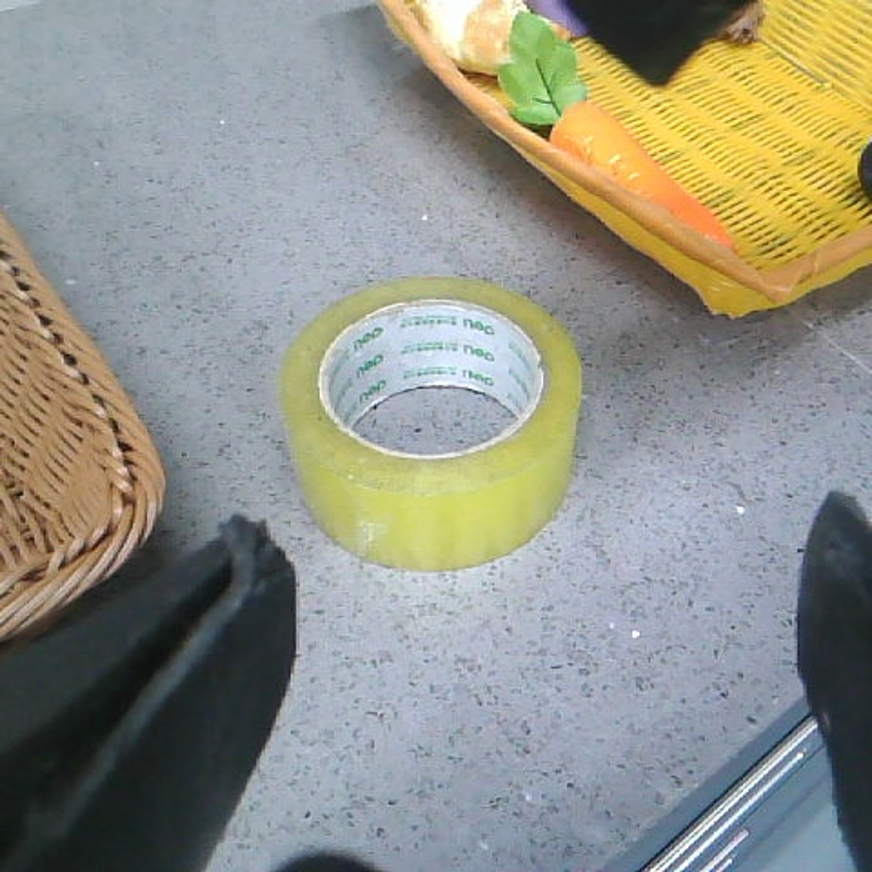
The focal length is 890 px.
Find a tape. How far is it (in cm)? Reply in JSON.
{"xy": [455, 509], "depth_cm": 30.0}
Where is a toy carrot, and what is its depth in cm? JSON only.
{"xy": [544, 89], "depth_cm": 48.4}
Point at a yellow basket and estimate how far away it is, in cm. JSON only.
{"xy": [762, 126], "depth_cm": 53.8}
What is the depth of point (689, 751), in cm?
28.8
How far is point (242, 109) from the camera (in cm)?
52.2
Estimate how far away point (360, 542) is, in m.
0.320
